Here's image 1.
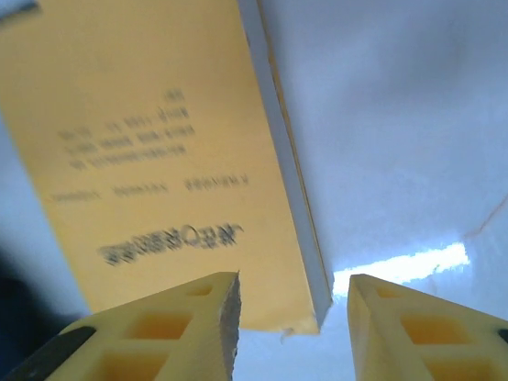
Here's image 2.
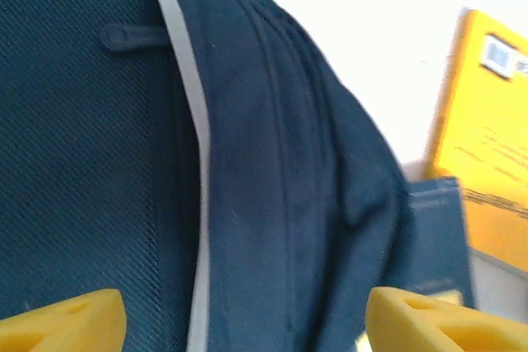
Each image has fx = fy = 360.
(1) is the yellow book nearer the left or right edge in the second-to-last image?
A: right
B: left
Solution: B: left
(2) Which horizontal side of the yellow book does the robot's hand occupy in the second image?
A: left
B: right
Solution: A: left
